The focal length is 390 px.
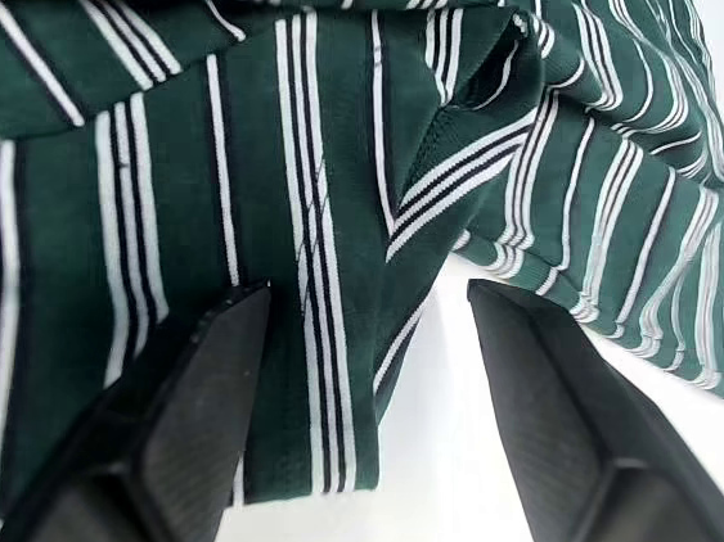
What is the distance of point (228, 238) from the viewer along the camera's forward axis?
0.308 ft

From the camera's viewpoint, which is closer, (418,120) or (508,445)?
(508,445)

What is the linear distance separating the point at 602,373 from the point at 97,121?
0.357 feet

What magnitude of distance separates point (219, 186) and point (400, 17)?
0.07m

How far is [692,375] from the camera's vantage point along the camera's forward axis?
19.1 cm

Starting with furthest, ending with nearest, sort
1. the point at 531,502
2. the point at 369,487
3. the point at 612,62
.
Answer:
the point at 612,62 → the point at 369,487 → the point at 531,502

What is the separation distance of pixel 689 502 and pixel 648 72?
7.02 inches

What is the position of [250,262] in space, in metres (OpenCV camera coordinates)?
(-0.027, -0.002, 0.095)

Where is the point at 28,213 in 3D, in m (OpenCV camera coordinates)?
(-0.067, -0.011, 0.078)

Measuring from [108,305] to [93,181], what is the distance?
0.03 m

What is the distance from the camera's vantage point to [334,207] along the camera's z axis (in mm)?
101

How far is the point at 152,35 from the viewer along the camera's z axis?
0.09 metres

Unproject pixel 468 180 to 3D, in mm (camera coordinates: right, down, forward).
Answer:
(31, -26, 114)

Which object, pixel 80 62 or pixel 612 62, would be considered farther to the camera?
pixel 612 62

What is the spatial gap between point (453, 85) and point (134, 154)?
8.6 centimetres

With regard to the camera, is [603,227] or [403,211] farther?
[603,227]

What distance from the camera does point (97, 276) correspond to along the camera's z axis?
0.271 ft

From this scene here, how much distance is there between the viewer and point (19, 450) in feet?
0.24

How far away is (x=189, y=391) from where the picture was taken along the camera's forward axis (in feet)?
0.20

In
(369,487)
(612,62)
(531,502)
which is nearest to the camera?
(531,502)

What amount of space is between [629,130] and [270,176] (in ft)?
0.52

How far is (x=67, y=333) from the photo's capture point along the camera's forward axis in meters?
0.08

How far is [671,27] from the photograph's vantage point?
9.24 inches
